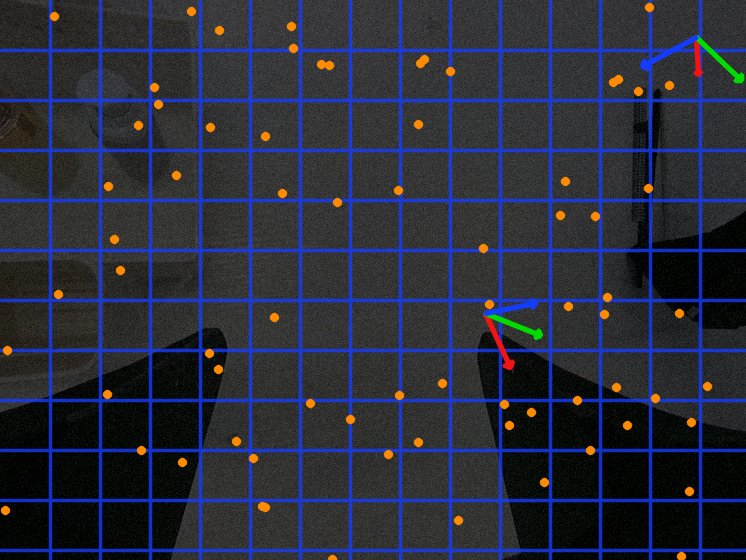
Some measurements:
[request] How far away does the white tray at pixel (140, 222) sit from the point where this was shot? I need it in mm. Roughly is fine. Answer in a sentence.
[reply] That's 294 millimeters.
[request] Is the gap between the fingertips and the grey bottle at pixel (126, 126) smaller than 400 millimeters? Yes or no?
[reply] yes
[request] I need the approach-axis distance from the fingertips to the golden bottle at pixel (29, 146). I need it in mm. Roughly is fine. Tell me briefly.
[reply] 111 millimeters from the fingertips.
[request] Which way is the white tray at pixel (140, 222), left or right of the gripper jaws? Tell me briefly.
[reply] Left.
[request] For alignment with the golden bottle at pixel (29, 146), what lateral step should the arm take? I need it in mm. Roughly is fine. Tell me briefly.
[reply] Best guess: 162 millimeters left.
